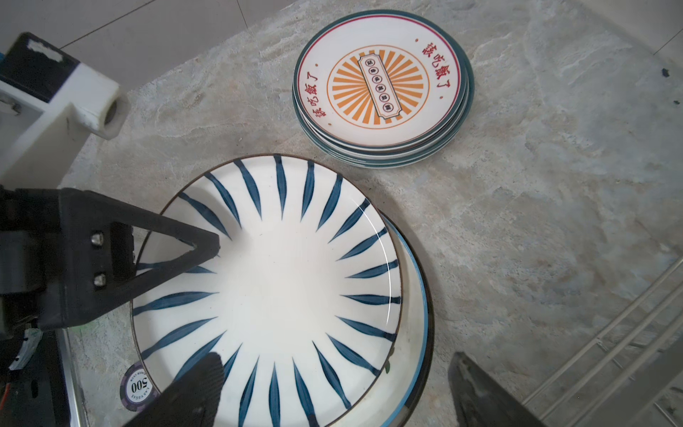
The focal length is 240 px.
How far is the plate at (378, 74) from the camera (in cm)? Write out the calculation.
Physical size: about 17.9 cm
Edges: (294, 78), (463, 78)
Apparent size = 463 - 294 = 169 px
Depth = focal length * physical size / apparent size = 240 * 17.9 / 169 = 25.4 cm
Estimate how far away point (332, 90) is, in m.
0.271
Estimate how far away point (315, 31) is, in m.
0.347
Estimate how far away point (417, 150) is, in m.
0.234
